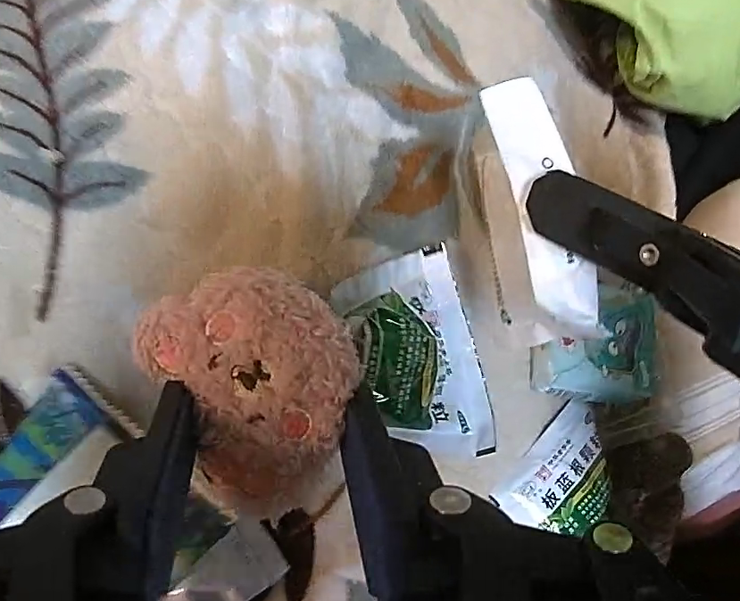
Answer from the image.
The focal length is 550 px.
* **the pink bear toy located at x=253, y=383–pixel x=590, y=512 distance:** 0.202 m
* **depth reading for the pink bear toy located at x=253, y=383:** 0.112 m
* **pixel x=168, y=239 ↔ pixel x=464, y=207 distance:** 0.136 m
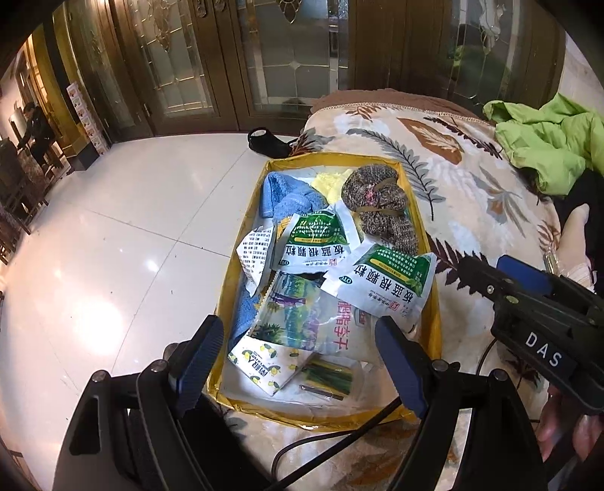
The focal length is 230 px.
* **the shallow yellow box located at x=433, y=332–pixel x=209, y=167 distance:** 1.194 m
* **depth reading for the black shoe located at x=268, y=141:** 0.987 m
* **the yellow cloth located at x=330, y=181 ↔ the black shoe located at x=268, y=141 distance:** 0.875 m
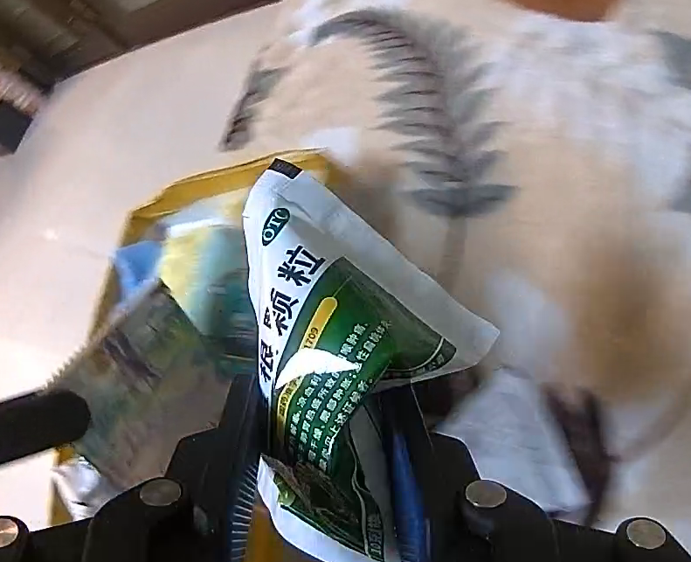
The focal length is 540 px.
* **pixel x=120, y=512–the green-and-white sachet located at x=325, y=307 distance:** 0.056 m
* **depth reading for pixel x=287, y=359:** 0.108 m
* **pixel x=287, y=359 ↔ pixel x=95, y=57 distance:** 2.302 m
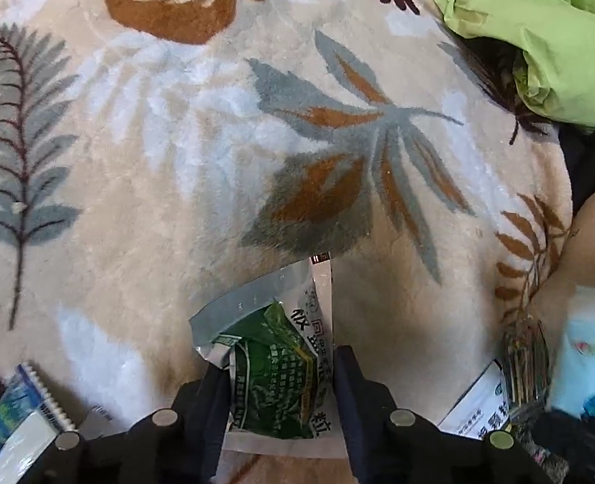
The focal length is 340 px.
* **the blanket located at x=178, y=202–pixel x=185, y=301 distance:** 0.041 m
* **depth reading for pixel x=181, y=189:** 0.136 m
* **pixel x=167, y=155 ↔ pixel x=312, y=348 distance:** 0.101 m
